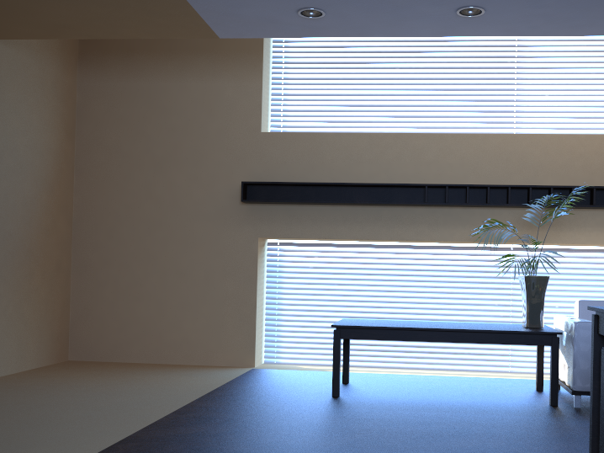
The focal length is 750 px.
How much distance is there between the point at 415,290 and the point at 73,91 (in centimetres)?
435

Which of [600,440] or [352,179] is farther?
[352,179]

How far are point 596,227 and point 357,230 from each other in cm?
247

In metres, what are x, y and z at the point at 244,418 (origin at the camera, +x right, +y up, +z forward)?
(-0.41, -1.35, 5.25)

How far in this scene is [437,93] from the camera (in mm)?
8221

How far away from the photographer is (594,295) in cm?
780

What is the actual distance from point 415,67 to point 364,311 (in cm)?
275

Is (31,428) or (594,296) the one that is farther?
(594,296)

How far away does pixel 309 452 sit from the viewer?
4261mm

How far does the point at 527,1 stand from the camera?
5.35 meters

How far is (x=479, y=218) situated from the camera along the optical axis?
771 centimetres

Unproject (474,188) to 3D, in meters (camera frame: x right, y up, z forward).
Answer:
(1.80, 0.40, 7.70)

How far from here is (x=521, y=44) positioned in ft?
26.6

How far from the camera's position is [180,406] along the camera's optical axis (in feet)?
18.6

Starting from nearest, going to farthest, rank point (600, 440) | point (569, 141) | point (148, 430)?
point (600, 440)
point (148, 430)
point (569, 141)

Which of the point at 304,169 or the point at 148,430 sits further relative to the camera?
the point at 304,169

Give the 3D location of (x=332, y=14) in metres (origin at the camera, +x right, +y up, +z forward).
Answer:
(0.24, 1.63, 5.82)

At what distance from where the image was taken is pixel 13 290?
23.9 ft

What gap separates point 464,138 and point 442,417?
11.3ft

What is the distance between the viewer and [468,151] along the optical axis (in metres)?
7.78

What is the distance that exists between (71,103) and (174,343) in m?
2.84

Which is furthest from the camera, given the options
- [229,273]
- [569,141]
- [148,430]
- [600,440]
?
[229,273]

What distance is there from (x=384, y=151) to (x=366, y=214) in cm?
69
